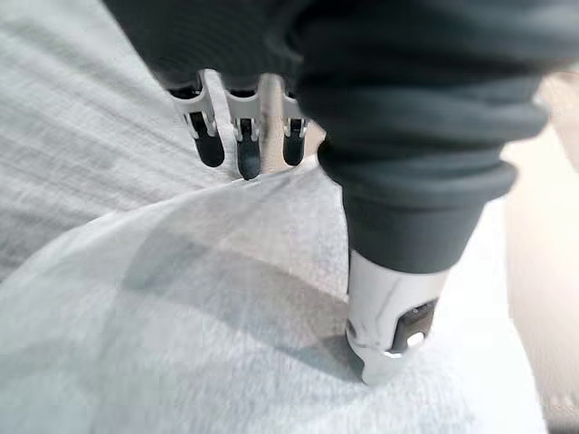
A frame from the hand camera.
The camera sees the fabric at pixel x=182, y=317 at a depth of 106 millimeters.
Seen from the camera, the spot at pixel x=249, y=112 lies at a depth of 149 millimeters.
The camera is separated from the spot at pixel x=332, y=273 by 108 millimeters.
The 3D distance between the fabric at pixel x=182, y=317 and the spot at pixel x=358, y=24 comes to 107 millimeters.
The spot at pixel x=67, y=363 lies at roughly 112 millimeters from the camera.
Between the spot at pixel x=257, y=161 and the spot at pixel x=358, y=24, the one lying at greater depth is the spot at pixel x=257, y=161.
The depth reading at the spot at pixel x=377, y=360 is 86 millimeters.
